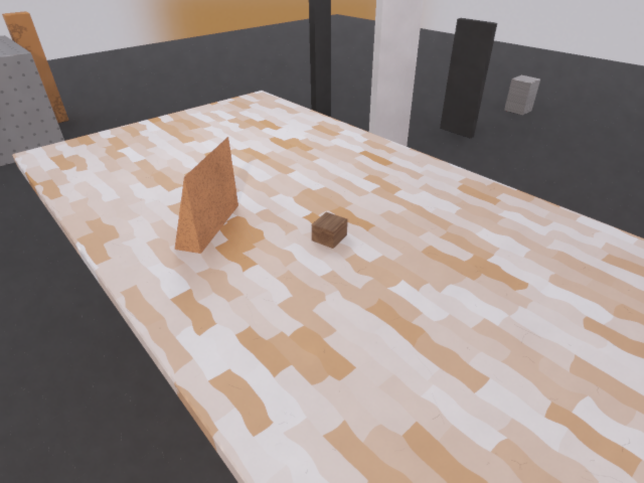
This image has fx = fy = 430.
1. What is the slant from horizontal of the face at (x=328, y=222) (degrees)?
0°
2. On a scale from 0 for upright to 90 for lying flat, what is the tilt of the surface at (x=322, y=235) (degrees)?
0°
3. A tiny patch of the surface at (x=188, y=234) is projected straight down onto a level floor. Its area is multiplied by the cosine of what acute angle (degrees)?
90°
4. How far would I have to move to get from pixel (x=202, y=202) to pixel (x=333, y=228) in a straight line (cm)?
18.9 cm
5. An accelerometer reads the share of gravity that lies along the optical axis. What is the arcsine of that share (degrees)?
36°
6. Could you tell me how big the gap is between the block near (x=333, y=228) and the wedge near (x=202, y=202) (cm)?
14.8 cm
